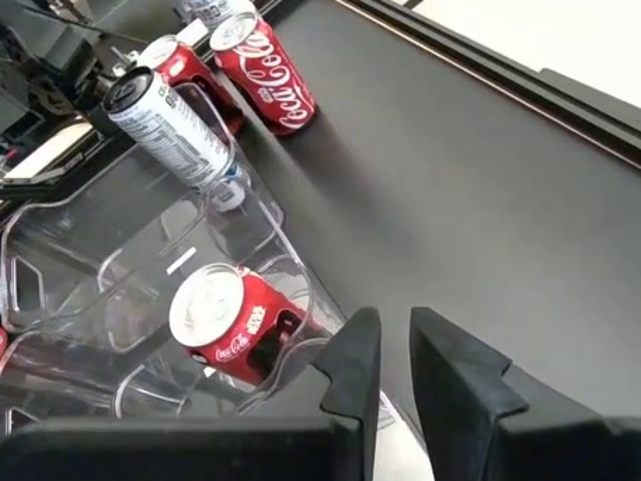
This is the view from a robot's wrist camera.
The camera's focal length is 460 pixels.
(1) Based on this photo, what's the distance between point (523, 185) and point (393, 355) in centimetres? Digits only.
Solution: 17.7
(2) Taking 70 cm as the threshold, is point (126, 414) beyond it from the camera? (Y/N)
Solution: N
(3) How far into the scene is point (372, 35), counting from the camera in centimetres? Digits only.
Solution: 56.6
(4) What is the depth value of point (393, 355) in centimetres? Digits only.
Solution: 34.5
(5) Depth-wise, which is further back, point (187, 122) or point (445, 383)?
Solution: point (187, 122)
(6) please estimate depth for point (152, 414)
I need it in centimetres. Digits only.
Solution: 41.8
